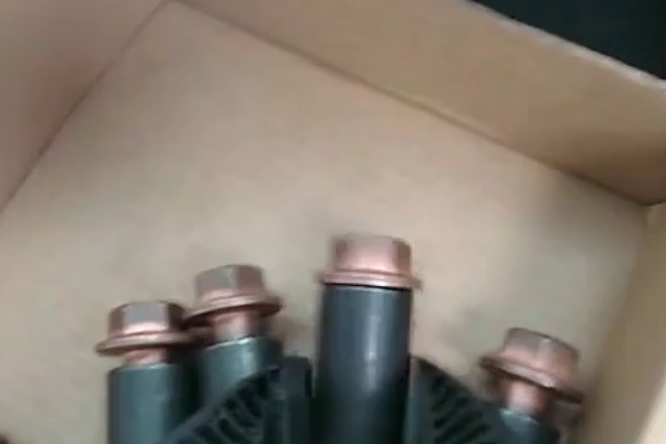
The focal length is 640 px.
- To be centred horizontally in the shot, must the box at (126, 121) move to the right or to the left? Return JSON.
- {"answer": "right"}
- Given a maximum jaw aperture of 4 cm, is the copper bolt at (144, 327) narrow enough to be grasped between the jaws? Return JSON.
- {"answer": true}
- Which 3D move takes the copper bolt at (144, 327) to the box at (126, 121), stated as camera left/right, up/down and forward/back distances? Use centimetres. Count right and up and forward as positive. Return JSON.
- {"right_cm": -1.6, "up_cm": 5.4, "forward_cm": 3.5}
